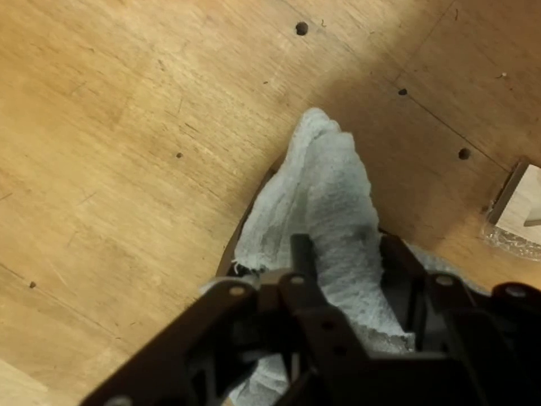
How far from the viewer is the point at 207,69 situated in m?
0.314

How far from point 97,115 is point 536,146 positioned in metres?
0.344

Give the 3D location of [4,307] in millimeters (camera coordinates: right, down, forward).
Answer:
(-229, 89, 356)

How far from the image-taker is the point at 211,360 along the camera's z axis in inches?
3.93

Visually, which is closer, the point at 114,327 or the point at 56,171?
the point at 56,171

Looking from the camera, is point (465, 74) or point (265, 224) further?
point (465, 74)

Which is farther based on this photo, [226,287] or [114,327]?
[114,327]

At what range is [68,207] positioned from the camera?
0.337m

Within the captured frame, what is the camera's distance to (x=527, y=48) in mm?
309

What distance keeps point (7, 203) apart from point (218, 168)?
17.5 cm

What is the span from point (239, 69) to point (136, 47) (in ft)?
0.258

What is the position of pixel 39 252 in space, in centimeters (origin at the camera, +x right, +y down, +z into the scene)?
(-19.2, 4.2, 34.5)

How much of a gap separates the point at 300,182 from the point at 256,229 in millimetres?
31

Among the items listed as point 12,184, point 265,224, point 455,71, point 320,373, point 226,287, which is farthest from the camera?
point 12,184

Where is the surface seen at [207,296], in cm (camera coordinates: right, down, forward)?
(-1.8, 2.7, 11.7)

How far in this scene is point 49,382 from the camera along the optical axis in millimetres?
371

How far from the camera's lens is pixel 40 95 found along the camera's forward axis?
0.319 m

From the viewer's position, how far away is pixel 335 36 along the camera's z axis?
1.013 ft

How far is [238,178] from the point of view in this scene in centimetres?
33.1

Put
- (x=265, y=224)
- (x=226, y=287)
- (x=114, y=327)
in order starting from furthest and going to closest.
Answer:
1. (x=114, y=327)
2. (x=265, y=224)
3. (x=226, y=287)

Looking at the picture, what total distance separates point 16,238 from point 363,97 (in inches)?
11.95

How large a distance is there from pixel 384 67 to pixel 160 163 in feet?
0.615

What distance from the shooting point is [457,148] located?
1.066 ft
